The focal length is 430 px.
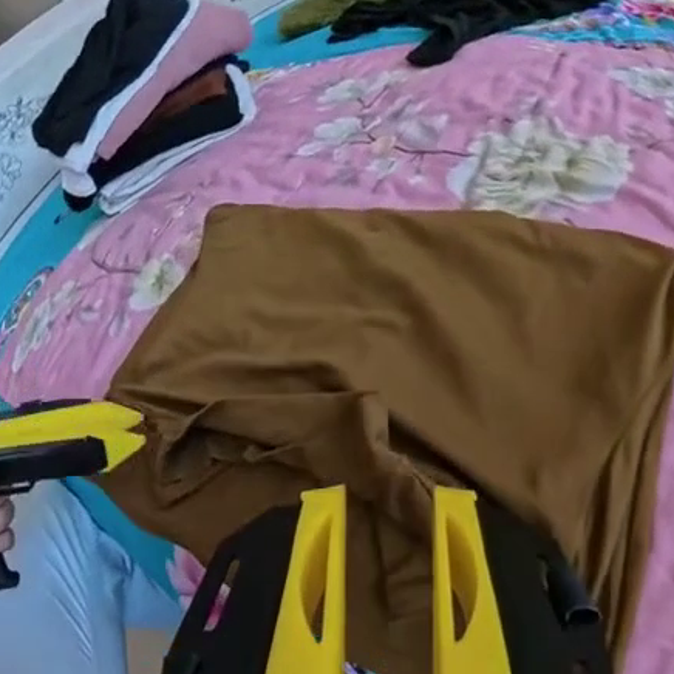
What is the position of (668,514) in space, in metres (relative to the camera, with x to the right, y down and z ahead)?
(0.152, 0.069, 0.149)

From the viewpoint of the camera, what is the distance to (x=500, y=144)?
15.05 inches

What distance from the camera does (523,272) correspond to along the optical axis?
242 mm

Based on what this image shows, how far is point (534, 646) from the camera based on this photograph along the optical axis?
0.181 ft

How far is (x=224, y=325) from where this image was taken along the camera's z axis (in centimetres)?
33.5

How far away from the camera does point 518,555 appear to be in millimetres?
77

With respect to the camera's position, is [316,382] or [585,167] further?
[585,167]

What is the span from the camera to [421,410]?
21.8 cm

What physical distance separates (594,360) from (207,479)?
0.233 meters

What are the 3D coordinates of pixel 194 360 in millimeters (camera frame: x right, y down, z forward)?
(-107, 14, 325)

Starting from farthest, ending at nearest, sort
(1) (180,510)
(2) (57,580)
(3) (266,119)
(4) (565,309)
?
1. (3) (266,119)
2. (2) (57,580)
3. (1) (180,510)
4. (4) (565,309)

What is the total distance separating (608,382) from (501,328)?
0.065 meters

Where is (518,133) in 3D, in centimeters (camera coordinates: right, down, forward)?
(15.8, -20.1, 38.1)

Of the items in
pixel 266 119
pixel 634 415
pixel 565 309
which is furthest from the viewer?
pixel 266 119

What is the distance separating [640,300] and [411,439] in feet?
0.461

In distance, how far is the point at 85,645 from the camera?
0.281 metres

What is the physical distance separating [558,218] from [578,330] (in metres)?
0.124

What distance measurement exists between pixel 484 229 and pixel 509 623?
25.2cm

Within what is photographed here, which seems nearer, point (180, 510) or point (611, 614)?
point (611, 614)

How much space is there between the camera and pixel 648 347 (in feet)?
0.580

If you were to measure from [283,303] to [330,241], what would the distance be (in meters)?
0.062

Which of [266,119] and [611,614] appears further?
[266,119]

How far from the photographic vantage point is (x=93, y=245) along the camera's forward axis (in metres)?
0.611
